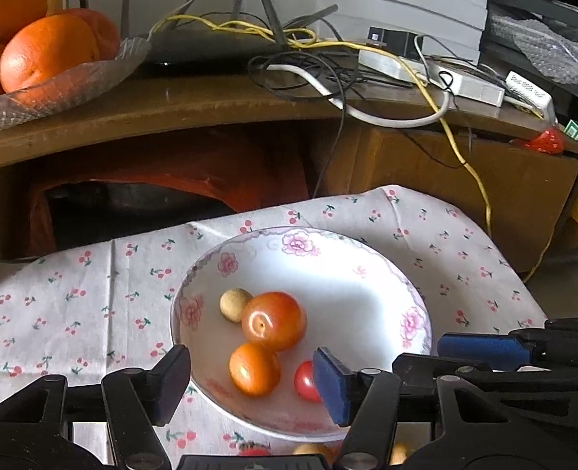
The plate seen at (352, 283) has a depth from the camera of 11.7 in.
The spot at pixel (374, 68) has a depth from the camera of 20.9 in.
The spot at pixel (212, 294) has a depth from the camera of 10.5 in.
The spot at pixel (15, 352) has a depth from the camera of 8.3 in.
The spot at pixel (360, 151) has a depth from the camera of 15.6 in.
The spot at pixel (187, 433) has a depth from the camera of 7.7 in.
